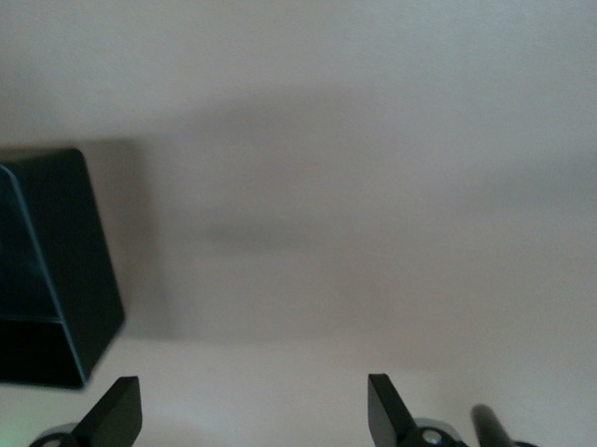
Point to the box, then give the depth in mm.
Answer: (27,268), 433 mm
